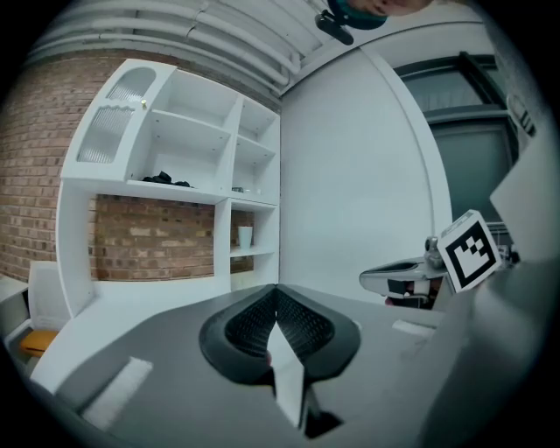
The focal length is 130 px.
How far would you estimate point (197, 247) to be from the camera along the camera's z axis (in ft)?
2.39

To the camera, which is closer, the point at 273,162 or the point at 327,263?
the point at 273,162

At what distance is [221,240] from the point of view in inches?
23.47

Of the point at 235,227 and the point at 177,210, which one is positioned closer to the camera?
the point at 177,210

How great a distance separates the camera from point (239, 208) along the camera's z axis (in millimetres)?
762

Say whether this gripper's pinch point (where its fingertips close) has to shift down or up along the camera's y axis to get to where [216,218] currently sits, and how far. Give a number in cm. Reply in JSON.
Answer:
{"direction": "up", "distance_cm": 7.3}

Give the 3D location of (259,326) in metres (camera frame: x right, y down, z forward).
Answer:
(-0.014, 0.076, 0.081)

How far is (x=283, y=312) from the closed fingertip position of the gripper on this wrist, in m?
0.03

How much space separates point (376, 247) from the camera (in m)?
0.63

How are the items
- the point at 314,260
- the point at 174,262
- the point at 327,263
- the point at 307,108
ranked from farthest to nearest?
the point at 307,108
the point at 314,260
the point at 327,263
the point at 174,262

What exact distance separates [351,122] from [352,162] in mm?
318

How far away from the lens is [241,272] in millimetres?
824

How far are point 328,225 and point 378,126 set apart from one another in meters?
0.73

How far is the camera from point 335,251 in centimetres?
80.9

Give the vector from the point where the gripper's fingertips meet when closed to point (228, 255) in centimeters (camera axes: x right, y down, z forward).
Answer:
(-22.7, 9.5, 43.6)

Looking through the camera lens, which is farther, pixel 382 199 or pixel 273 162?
pixel 273 162

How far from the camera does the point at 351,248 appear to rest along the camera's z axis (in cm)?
73.5

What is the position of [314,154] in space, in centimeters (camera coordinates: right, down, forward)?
(27.9, -53.3, 95.6)

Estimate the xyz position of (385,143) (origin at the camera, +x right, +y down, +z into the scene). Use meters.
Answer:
(0.621, -0.463, 0.581)

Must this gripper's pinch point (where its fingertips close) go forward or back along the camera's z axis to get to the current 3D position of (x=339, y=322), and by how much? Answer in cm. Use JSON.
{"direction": "back", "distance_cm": 5.6}

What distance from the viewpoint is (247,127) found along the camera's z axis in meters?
0.87

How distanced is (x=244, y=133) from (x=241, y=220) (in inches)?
26.18

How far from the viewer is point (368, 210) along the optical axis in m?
0.67

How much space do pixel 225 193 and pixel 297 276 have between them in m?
0.84

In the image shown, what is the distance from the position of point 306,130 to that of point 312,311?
4.269 feet

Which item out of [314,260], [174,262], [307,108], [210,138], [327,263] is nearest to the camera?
[210,138]

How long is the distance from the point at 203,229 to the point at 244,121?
0.81 meters
